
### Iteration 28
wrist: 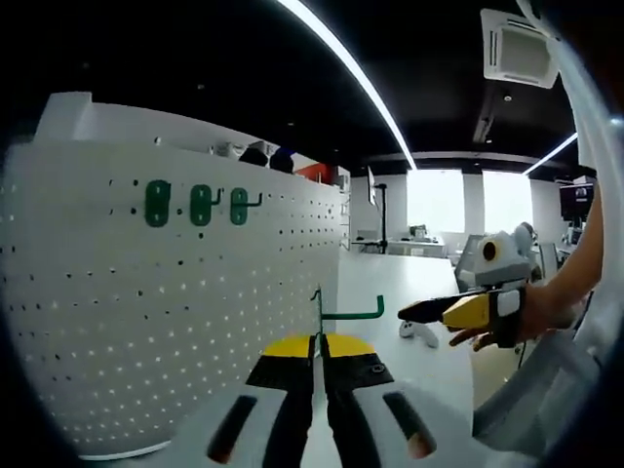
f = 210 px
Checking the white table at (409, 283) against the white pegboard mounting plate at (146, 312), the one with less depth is the white pegboard mounting plate.

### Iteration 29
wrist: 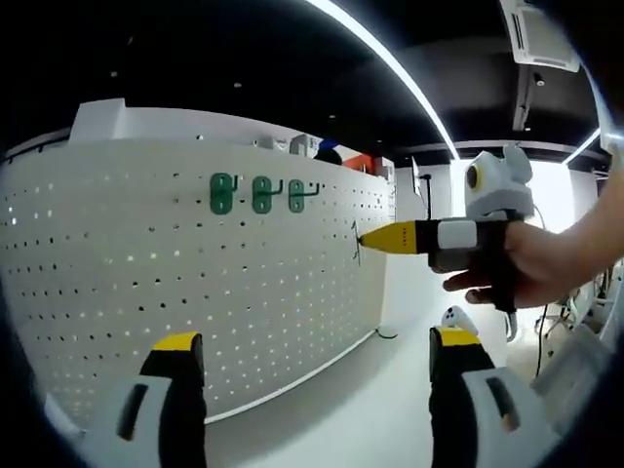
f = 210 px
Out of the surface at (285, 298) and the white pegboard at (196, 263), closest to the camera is the white pegboard at (196, 263).
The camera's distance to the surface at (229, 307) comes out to 0.22 metres.
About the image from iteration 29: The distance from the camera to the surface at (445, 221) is 0.13 metres.
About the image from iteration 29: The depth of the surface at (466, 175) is 0.17 metres.
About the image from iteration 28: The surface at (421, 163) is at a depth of 4.84 metres.
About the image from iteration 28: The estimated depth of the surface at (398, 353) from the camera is 0.40 metres.
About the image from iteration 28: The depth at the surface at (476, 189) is 4.29 metres.
